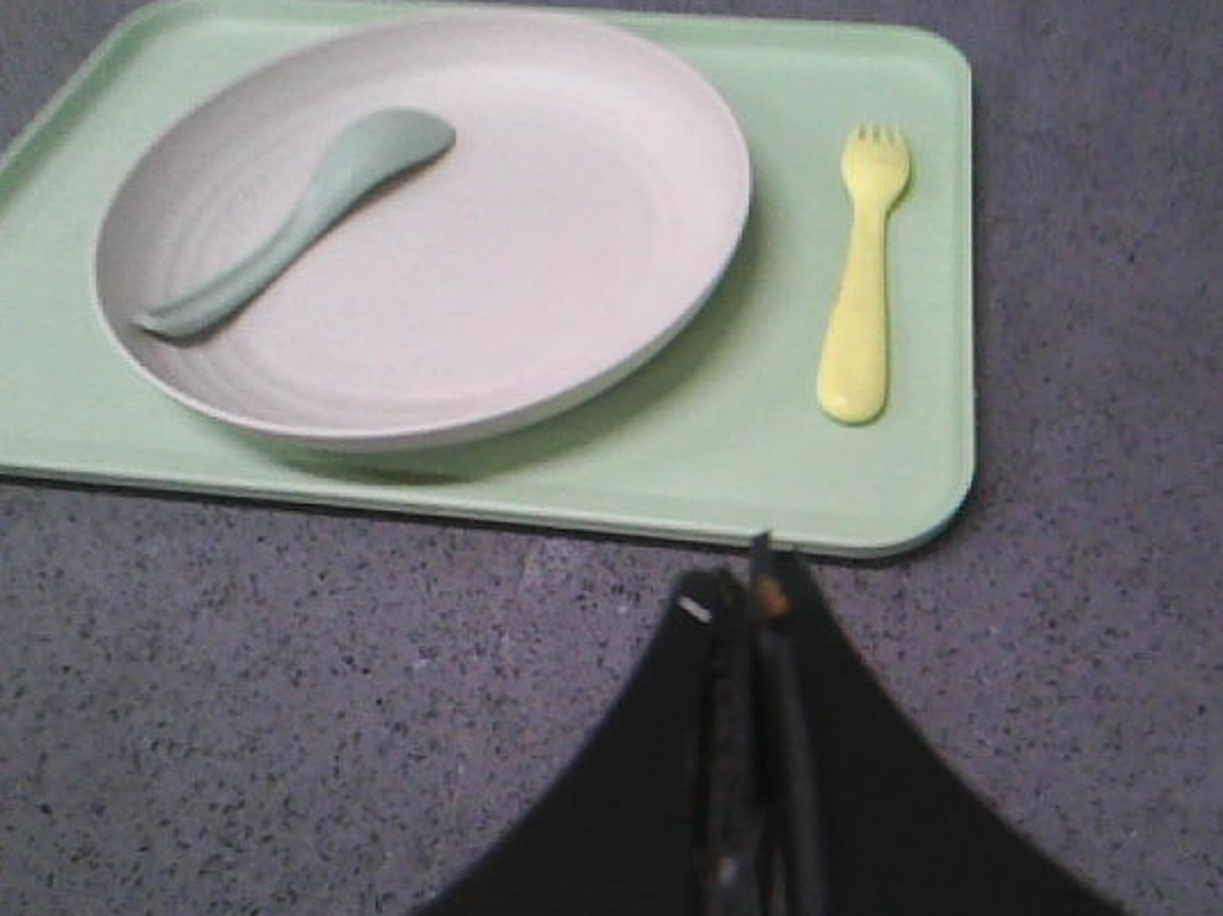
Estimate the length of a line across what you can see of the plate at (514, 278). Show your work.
Real size ≈ 22.0 cm
Edge pixels: (98, 294), (750, 169)
Size in pixels = √((750 − 98)² + (294 − 169)²) = 664 px
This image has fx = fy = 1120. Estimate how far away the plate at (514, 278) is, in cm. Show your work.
Depth = focal length × real size / size in pixels = 1120 × 22.0 / 664 = 37.1 cm
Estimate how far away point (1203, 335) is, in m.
0.38
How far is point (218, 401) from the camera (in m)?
0.35
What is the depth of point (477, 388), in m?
0.37
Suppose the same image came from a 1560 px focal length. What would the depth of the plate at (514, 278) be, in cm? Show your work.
Depth = focal length × real size / size in pixels = 1560 × 22.0 / 664 = 51.7 cm
